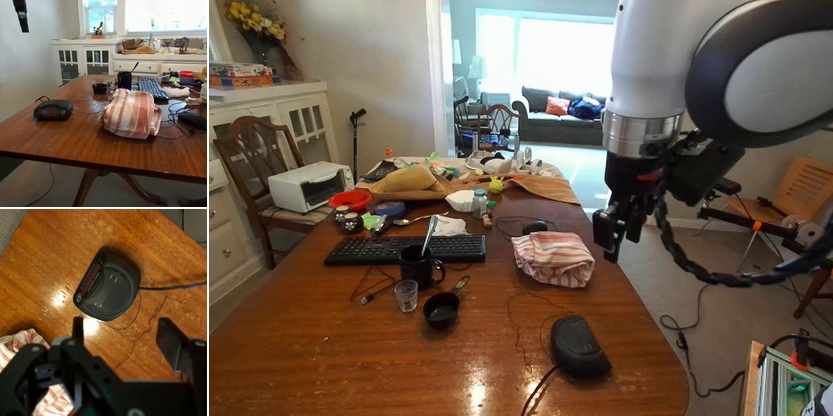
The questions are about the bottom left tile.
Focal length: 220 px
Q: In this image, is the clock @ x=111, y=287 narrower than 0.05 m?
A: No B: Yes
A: A
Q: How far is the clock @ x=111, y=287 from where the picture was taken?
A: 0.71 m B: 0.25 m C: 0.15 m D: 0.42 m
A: D
